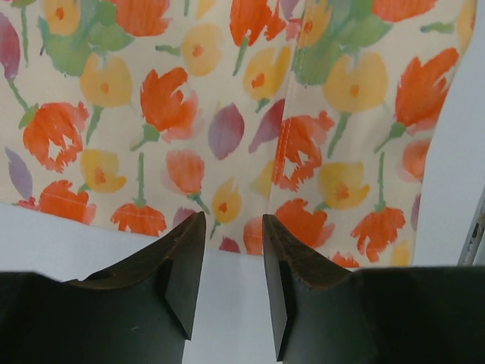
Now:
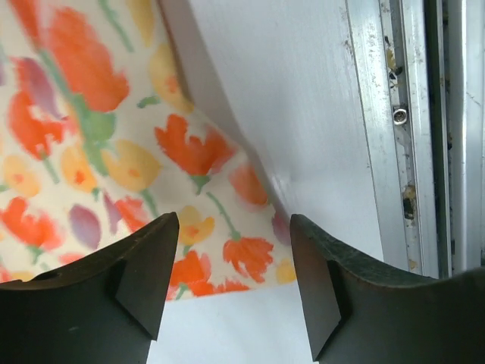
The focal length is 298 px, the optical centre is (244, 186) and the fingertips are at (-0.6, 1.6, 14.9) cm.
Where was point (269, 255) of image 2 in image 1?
[397, 232]
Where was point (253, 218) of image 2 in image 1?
[403, 188]
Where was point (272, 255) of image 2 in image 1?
[398, 233]
